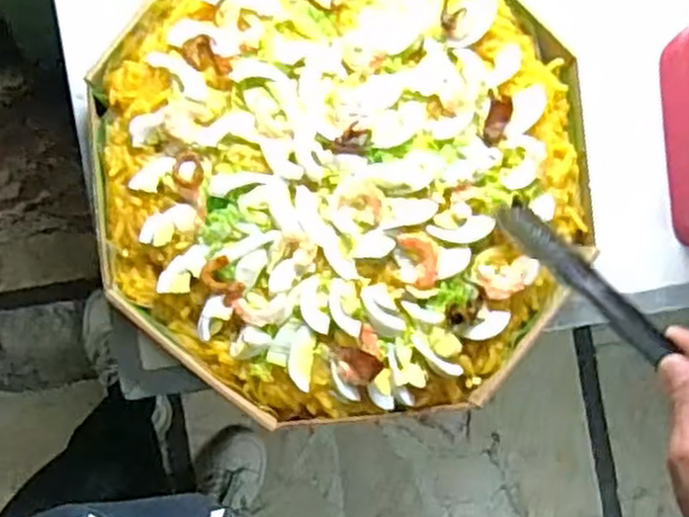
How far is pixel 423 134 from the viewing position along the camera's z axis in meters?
0.564

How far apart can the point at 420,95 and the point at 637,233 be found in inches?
25.21

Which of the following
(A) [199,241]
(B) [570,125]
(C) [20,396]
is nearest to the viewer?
(A) [199,241]

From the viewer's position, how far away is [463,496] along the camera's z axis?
1.300 metres

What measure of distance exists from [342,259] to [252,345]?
88mm

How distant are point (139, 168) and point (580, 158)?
1.060 ft

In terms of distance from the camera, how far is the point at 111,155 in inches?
21.42

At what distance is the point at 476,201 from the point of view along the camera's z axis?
564mm

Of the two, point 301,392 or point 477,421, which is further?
point 477,421

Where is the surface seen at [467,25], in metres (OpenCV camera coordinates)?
(0.086, -0.164, 0.576)

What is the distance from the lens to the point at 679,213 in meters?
0.622

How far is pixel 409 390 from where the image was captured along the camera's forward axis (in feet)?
1.784

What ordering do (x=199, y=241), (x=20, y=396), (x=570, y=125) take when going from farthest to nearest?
(x=20, y=396) → (x=570, y=125) → (x=199, y=241)

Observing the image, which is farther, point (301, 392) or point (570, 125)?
point (570, 125)

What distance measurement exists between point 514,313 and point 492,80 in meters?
0.169

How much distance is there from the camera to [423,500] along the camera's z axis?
128.7cm

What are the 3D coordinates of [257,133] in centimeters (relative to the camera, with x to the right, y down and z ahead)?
(-6.1, -8.4, 54.5)

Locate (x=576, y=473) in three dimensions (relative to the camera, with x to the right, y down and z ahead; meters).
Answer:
(0.401, 0.376, 1.320)

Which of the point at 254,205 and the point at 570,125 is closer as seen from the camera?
the point at 254,205

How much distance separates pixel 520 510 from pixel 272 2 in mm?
1031

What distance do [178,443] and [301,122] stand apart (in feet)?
2.722

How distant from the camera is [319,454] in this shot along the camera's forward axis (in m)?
1.260

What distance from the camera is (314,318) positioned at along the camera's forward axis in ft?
1.767
